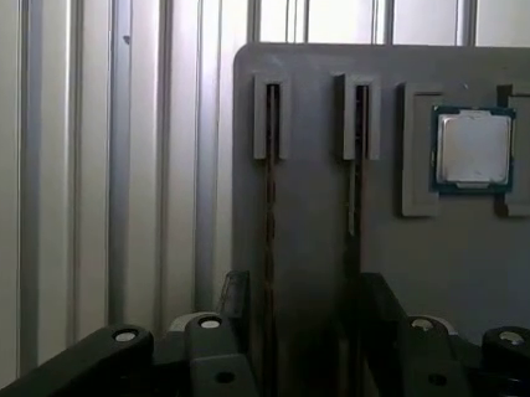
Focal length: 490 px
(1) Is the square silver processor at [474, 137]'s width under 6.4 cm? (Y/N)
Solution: Y
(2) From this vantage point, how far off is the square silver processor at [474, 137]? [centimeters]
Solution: 21.0
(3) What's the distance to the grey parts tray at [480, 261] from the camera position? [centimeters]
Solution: 22.5
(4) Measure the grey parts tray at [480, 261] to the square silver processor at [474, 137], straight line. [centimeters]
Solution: 6.0
